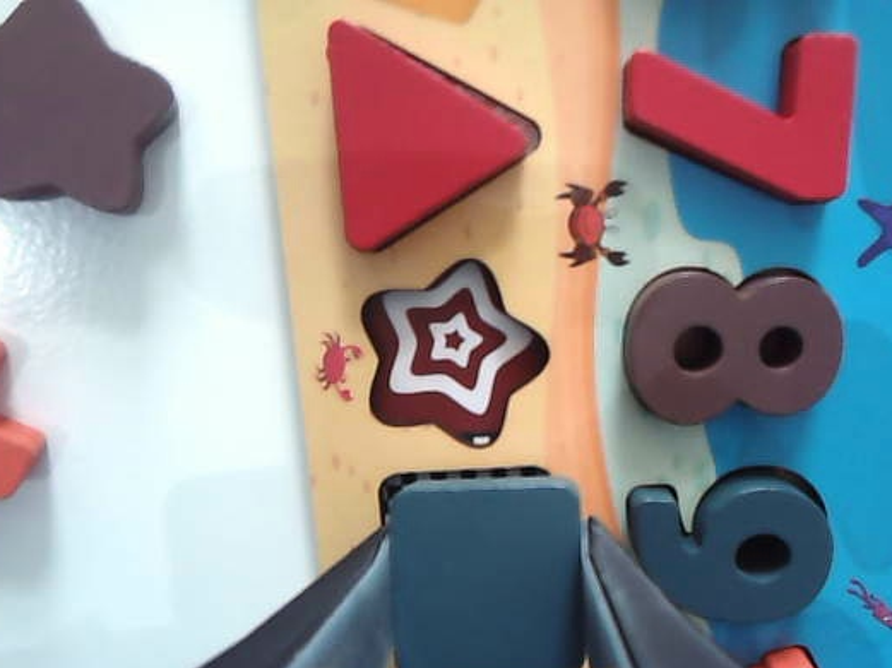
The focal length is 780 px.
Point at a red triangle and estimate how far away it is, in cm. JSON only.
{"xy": [423, 137], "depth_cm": 13.3}
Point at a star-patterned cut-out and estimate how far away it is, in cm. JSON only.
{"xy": [69, 112], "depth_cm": 12.6}
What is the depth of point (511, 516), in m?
0.114
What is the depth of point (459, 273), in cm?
15.0
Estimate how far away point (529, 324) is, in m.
0.148
